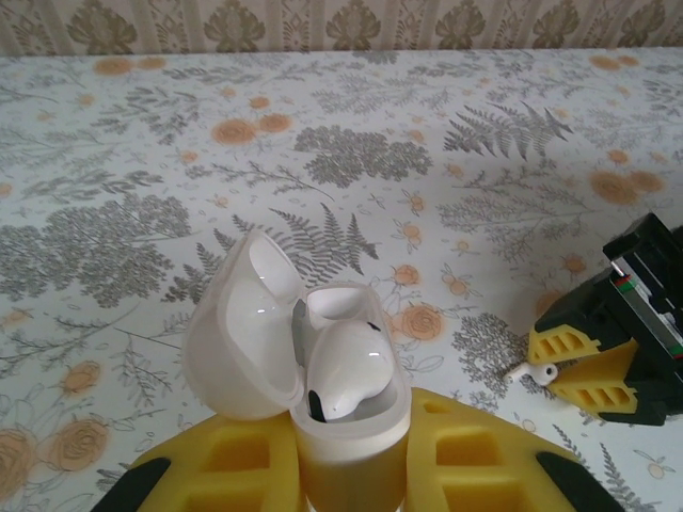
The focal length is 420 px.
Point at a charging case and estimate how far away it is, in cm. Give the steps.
Location: (240, 341)
Edge pixels: (199, 301), (409, 410)
Size in pixels = sqrt((409 - 199)^2 + (410 - 301)^2) = 237 px
Real size ≈ 3.8 cm
Distance = focal length * real size / size in pixels = 420 * 3.8 / 237 = 6.7 cm
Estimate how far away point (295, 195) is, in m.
0.354
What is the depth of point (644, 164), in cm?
42.1
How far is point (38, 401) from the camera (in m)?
0.237
